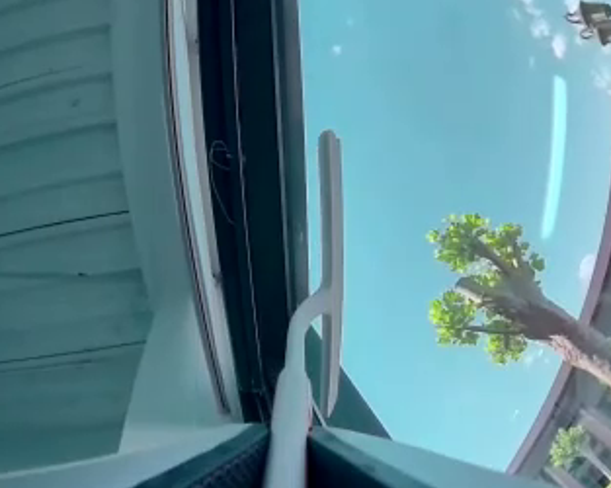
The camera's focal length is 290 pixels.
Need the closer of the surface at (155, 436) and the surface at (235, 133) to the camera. The surface at (235, 133).
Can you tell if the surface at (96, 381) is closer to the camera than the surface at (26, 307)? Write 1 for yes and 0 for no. 0
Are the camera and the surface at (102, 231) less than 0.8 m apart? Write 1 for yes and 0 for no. 0
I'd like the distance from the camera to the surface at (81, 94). 1.067 m.
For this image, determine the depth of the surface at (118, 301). 1.311 m.
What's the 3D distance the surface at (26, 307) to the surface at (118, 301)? 0.524 m.
